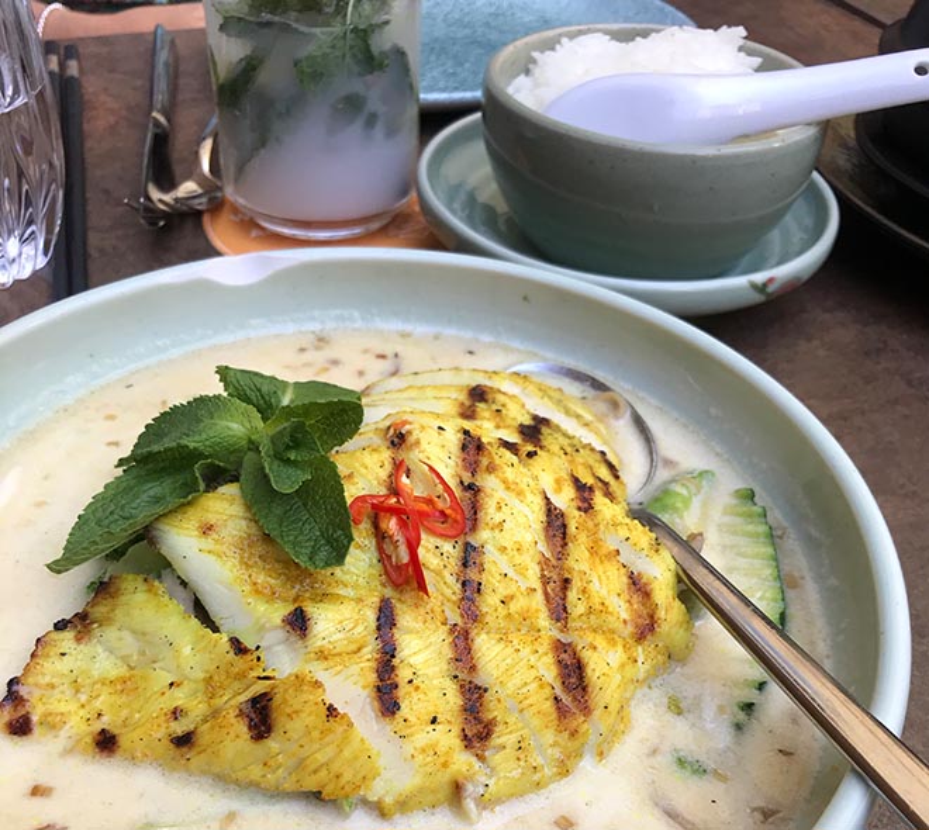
Looking through the camera, the bowl of white rice near 632,176 is about 0.438 meters away.
The ceramic saucer plate near 497,231 lies at roughly 0.498 meters from the camera.
From the look of it, the wooden coaster is 0.493 meters from the camera.
